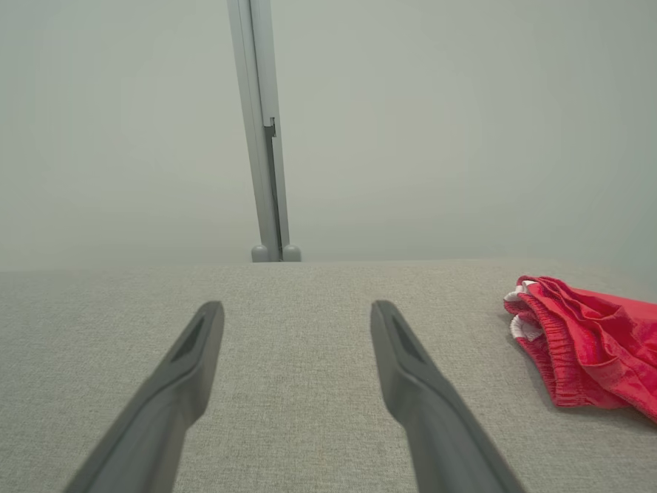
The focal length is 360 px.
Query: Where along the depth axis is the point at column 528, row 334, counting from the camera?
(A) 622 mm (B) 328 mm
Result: (B) 328 mm
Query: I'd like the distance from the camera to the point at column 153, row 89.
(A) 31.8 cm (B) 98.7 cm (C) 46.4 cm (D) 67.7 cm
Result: (D) 67.7 cm
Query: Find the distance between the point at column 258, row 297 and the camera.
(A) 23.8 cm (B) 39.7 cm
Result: (B) 39.7 cm
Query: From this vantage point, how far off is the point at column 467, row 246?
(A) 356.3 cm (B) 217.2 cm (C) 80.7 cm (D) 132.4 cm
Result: (C) 80.7 cm
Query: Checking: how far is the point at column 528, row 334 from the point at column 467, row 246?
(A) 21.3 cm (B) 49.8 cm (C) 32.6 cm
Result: (B) 49.8 cm
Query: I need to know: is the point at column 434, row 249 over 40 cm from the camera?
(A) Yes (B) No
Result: (A) Yes
